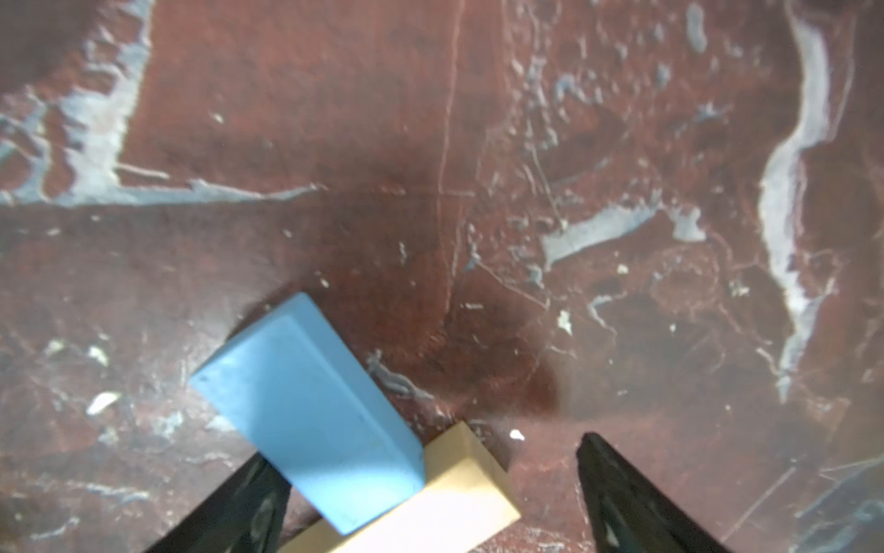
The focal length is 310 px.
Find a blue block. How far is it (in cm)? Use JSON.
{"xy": [283, 379], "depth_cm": 7.3}
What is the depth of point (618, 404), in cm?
10.6
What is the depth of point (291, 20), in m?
0.067
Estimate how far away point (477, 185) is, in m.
0.081
